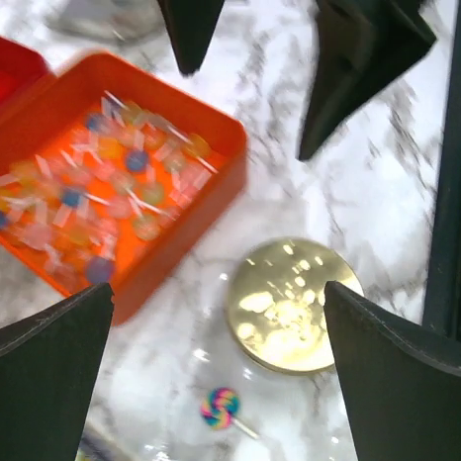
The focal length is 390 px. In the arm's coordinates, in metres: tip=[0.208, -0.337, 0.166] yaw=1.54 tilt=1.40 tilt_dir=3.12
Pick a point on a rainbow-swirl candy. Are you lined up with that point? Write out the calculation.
Rainbow-swirl candy: pixel (222, 405)
Spot straight below the gripper: (230, 370)
Gap right in the image ≈ -0.005 m
Gap up in the image ≈ -0.024 m
Image right, in the arm's axes = (cos(yaw), sin(yaw)) = (cos(1.54), sin(1.54)) = (0.031, 1.000)
Image up, in the arm's axes = (-sin(yaw), cos(yaw)) = (-1.000, 0.031)
Move = gap right × image right + gap up × image up = -0.005 × (0.031, 1.000) + (-0.024) × (-1.000, 0.031) = (0.024, -0.006) m
New position = tip + move = (0.208, -0.337) + (0.024, -0.006) = (0.232, -0.343) m
Length of the move = √(0.024² + (-0.006)²) = 0.025 m
Lined up (within 0.02 m)? 0.025 ≥ 0.02, so no
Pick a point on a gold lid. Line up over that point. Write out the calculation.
Gold lid: pixel (274, 312)
Spot straight below the gripper: (230, 370)
Gap right in the image ≈ 0.029 m
Gap up in the image ≈ 0.020 m
Image right, in the arm's axes = (cos(yaw), sin(yaw)) = (cos(1.54), sin(1.54)) = (0.031, 1.000)
Image up, in the arm's axes = (-sin(yaw), cos(yaw)) = (-1.000, 0.031)
Move = gap right × image right + gap up × image up = 0.029 × (0.031, 1.000) + 0.020 × (-1.000, 0.031) = (-0.019, 0.030) m
New position = tip + move = (0.208, -0.337) + (-0.019, 0.030) = (0.189, -0.307) m
Length of the move = √((-0.019)² + 0.030²) = 0.036 m
Lined up before the move (within 0.02 m)? 0.036 ≥ 0.02, so no
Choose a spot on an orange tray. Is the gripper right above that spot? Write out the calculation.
Orange tray: pixel (33, 128)
Spot straight below the gripper: (230, 370)
Gap right in the image ≈ -0.176 m
Gap up in the image ≈ 0.204 m
Image right, in the arm's axes = (cos(yaw), sin(yaw)) = (cos(1.54), sin(1.54)) = (0.031, 1.000)
Image up, in the arm's axes = (-sin(yaw), cos(yaw)) = (-1.000, 0.031)
Move = gap right × image right + gap up × image up = -0.176 × (0.031, 1.000) + 0.204 × (-1.000, 0.031) = (-0.209, -0.170) m
New position = tip + move = (0.208, -0.337) + (-0.209, -0.170) = (-0.001, -0.507) m
Length of the move = √((-0.209)² + (-0.170)²) = 0.269 m
Lined up (within 0.02 m)? 0.269 ≥ 0.02, so no
